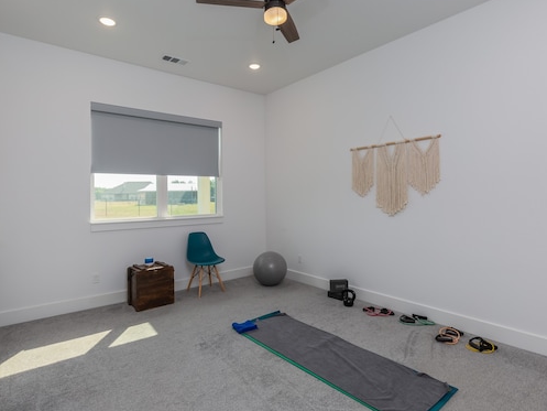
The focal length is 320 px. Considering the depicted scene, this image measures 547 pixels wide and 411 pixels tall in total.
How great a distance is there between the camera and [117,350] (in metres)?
2.82

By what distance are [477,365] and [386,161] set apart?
83.5 inches

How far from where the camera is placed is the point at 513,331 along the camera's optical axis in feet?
9.29

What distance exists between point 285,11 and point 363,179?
2.19 m

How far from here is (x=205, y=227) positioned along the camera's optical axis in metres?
4.81

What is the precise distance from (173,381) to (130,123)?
3107 mm

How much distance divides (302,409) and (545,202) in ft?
8.21

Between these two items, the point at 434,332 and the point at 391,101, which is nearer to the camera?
the point at 434,332

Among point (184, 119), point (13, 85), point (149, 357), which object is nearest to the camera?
point (149, 357)

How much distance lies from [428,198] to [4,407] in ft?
12.6

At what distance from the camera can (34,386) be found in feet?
7.56

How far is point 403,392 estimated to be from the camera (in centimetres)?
221

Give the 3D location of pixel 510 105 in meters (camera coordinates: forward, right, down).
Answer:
(2.82, 2.08, -0.88)

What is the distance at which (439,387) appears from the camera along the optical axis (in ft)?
7.38

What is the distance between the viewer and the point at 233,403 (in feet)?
6.96

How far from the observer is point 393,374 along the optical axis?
2.43m

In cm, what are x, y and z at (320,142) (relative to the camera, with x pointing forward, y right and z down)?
(454, 67, -89)

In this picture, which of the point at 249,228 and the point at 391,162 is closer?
the point at 391,162

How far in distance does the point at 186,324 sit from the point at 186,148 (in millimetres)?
2435

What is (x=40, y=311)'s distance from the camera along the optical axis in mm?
3493

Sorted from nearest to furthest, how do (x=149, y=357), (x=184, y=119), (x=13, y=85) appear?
(x=149, y=357) < (x=13, y=85) < (x=184, y=119)

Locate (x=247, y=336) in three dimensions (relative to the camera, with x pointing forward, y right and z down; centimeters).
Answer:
(308, -25, 123)

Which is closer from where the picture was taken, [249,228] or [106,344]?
[106,344]
